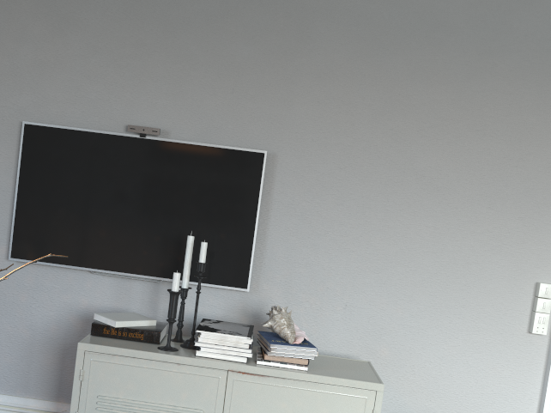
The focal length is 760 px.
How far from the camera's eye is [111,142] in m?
3.25

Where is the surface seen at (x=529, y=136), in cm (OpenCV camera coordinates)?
(107, -29, 331)

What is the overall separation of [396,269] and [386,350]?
36 centimetres

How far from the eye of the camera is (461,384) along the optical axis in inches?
131

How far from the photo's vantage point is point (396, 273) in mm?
3312

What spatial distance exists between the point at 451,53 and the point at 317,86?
1.89 ft

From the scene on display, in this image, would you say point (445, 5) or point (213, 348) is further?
point (445, 5)

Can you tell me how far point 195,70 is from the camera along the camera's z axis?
3285mm

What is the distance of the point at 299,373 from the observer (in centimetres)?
279

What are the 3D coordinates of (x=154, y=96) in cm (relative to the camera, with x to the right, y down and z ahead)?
(-52, -47, 328)

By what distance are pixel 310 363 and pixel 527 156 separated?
4.19ft

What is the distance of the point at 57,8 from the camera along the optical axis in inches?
129

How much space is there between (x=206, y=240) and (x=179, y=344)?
0.49 meters

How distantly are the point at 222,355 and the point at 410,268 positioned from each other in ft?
3.15

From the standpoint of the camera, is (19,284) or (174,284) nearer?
(174,284)

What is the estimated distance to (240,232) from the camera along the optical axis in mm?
3263

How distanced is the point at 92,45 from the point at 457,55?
61.0 inches

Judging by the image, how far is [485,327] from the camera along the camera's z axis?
3323 mm

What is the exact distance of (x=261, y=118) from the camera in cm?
329

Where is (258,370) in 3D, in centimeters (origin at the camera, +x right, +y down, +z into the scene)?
(-6, 61, 279)

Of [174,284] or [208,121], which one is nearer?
[174,284]
